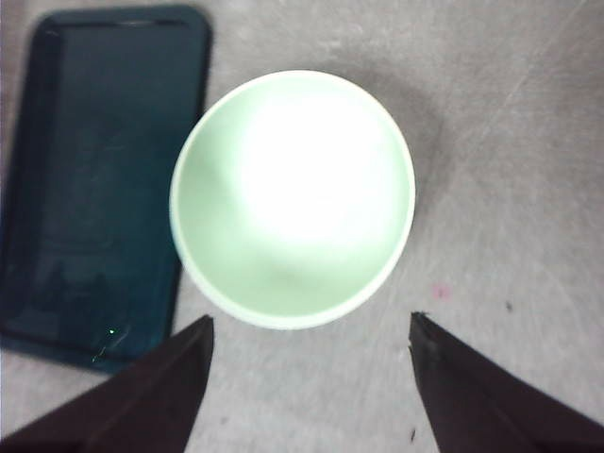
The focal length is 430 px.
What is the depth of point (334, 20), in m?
0.29
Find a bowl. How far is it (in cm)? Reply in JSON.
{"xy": [293, 198], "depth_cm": 28.5}
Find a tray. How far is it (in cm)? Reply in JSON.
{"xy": [95, 180], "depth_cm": 32.0}
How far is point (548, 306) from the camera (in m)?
0.24
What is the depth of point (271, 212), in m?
0.29
